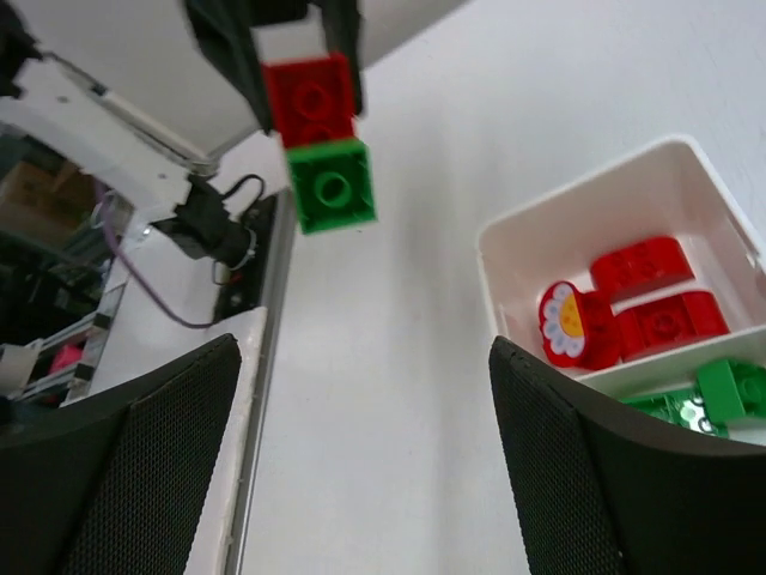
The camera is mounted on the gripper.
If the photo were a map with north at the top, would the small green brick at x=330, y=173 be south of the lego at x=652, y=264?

no

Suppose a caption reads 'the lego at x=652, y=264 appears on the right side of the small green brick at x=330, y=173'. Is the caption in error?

no

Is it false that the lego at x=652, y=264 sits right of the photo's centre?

no

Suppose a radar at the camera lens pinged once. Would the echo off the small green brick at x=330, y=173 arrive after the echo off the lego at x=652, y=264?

no

